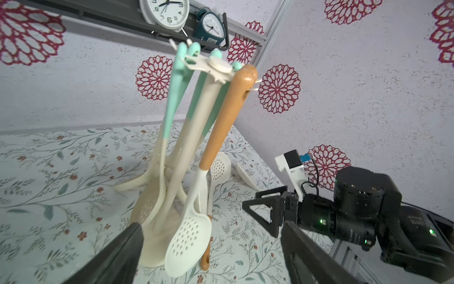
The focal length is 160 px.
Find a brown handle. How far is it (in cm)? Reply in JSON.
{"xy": [245, 77], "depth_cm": 14.2}
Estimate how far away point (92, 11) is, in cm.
30.7
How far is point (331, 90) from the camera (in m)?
0.591
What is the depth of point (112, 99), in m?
0.550
